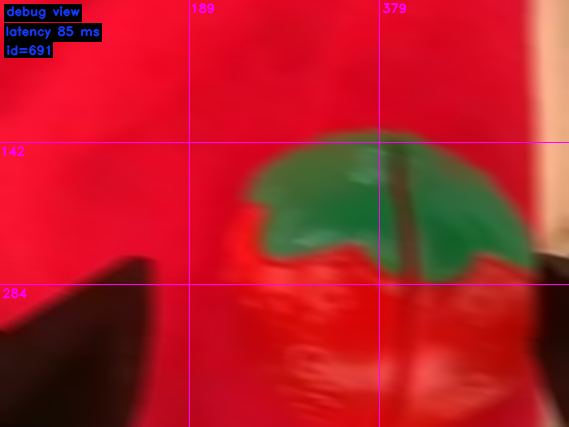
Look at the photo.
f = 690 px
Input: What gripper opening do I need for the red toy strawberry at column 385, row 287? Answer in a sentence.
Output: The real-world width of the red toy strawberry at column 385, row 287 is close to 4.0cm.
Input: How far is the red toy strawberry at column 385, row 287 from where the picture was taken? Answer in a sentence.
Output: From where the picture was taken, the red toy strawberry at column 385, row 287 is about 8.4cm away.
